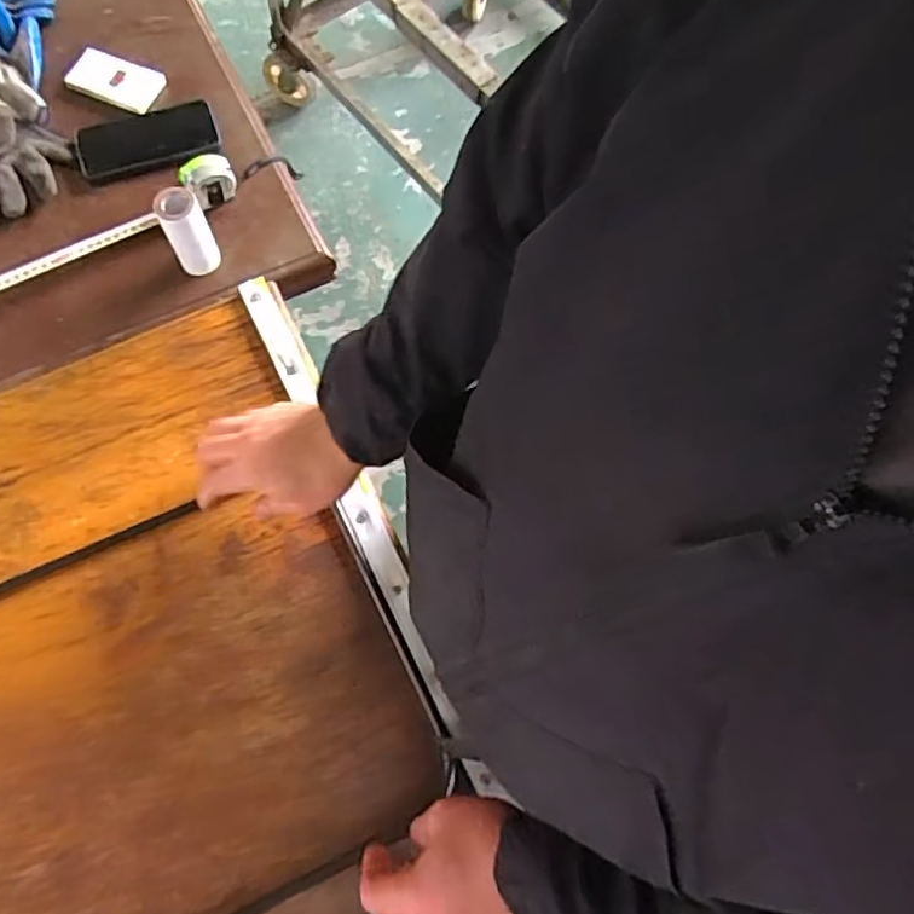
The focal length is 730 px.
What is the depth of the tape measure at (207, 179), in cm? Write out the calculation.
Opposite edges: (195, 157), (220, 206)
Real size ≈ 6.1 cm
Size in pixels = √((220 − 195)² + (206 − 157)²) = 55 px
Distance = focal length × real size ÷ size in pixels = 730 × 6.1 ÷ 55 = 81.0 cm
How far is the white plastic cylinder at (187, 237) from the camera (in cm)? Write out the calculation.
Opposite edges: (167, 188), (206, 276)
Real size ≈ 9.9 cm
Size in pixels = √((206 − 167)² + (276 − 188)²) = 96 px
Distance = focal length × real size ÷ size in pixels = 730 × 9.9 ÷ 96 = 75.3 cm
